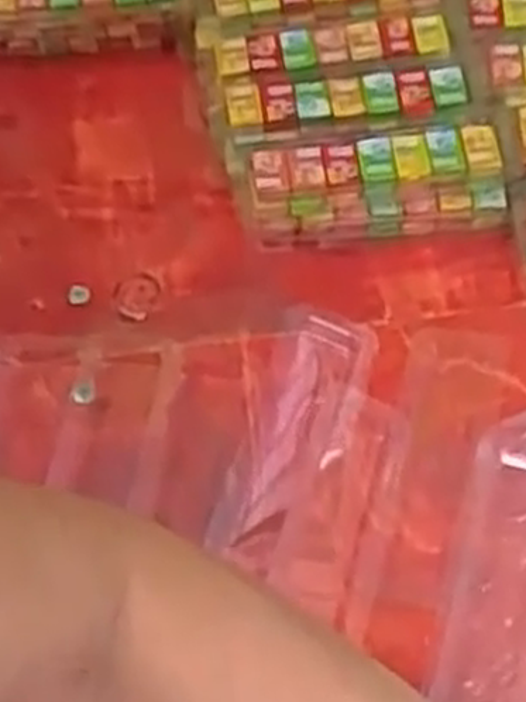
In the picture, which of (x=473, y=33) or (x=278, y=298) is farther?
(x=473, y=33)

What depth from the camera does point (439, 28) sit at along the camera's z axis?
62.5cm

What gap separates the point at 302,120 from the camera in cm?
58.4

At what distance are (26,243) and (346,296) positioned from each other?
16.7 centimetres

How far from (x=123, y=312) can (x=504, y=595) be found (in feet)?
0.756

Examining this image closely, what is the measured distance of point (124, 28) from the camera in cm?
65.6

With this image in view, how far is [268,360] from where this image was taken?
0.548 metres

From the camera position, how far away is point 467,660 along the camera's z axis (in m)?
0.446

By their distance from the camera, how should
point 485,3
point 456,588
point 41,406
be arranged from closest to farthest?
point 456,588, point 41,406, point 485,3

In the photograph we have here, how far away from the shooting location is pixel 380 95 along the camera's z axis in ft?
1.944

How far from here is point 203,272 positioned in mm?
573

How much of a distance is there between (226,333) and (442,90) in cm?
16.8

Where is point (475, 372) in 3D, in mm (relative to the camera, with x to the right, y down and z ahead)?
(100, 11, 530)

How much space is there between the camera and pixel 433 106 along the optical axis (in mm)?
585

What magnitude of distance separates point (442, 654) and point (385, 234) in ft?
0.733

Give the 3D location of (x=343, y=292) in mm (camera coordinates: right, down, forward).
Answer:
(40, -28, 561)

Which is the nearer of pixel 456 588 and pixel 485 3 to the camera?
pixel 456 588

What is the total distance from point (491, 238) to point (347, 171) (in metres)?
0.080

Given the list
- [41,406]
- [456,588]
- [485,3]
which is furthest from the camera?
[485,3]

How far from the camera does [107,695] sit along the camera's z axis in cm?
34.3

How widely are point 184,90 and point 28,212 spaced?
107mm

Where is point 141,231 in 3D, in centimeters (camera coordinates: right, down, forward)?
(-6.2, -6.0, 60.1)

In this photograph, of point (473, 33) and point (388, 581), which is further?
point (473, 33)
